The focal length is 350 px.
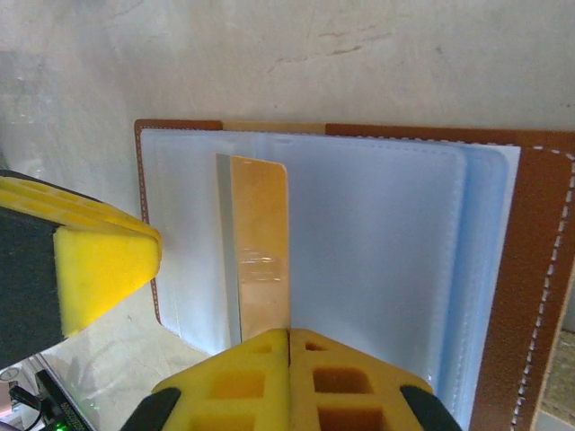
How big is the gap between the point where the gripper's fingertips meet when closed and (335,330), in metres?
0.02

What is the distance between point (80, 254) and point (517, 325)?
0.12 m

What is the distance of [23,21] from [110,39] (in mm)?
111

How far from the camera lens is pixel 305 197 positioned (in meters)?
0.10

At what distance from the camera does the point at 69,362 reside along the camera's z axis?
1.124 feet

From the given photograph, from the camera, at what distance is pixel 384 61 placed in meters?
0.09

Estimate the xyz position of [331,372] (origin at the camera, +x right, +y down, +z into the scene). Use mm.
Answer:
(10, 32, 71)

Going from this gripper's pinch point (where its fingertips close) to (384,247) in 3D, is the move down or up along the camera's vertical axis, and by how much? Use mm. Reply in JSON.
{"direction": "up", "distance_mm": 27}

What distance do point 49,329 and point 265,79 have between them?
0.10 metres

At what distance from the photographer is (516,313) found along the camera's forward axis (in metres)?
0.08

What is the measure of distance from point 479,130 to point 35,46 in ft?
0.86

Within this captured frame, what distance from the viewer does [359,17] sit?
8.7 centimetres

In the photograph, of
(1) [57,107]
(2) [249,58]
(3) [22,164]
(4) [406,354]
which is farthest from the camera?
(3) [22,164]

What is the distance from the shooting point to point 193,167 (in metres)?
0.13

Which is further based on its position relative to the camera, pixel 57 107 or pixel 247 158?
pixel 57 107

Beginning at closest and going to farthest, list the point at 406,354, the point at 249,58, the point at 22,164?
the point at 406,354 → the point at 249,58 → the point at 22,164

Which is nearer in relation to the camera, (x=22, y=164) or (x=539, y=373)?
(x=539, y=373)

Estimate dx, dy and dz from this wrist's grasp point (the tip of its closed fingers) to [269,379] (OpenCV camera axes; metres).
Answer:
(-0.004, -0.004, -0.026)

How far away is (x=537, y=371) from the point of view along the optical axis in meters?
0.08

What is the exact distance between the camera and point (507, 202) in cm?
7.4

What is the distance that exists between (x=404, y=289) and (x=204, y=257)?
0.08 m

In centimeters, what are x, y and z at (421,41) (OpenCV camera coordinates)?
(3.1, -4.0, 7.9)

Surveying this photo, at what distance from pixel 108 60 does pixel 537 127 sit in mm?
176

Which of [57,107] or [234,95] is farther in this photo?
[57,107]

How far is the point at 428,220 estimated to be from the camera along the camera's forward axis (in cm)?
8.1

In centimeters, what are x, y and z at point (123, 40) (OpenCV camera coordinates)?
(-7.1, -7.8, 15.6)

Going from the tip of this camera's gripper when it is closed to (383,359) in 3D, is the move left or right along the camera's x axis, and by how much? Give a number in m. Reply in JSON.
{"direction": "right", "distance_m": 0.026}
